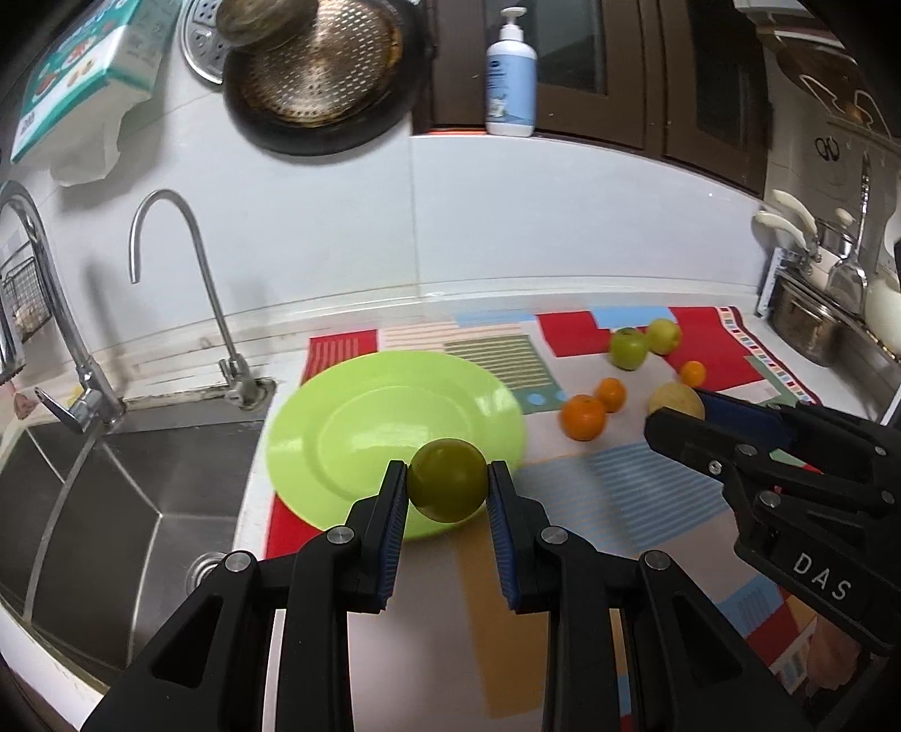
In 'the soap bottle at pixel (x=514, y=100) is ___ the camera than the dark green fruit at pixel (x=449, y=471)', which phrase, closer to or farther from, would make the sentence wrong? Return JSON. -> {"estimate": "closer to"}
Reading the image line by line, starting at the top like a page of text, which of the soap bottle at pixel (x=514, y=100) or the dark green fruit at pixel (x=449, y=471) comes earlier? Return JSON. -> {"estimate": "the soap bottle"}
